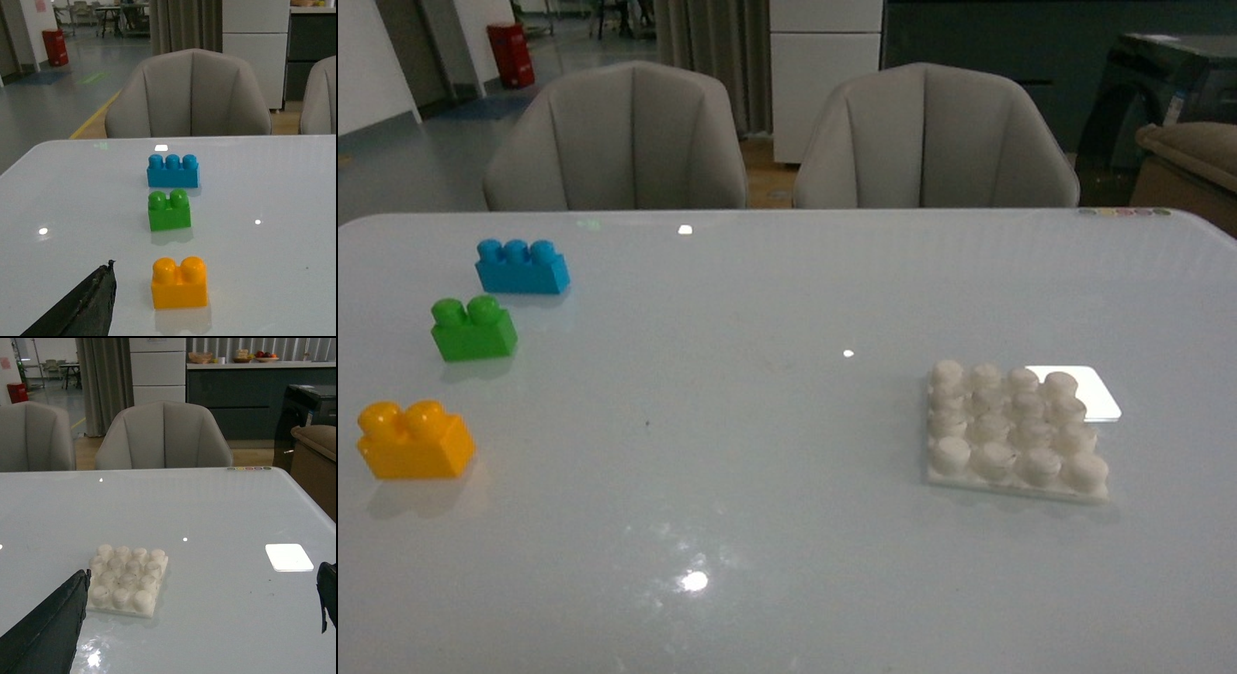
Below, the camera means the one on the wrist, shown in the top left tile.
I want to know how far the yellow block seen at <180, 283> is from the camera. It's 0.381 m away.
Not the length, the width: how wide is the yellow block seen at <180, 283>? Roughly 0.061 m.
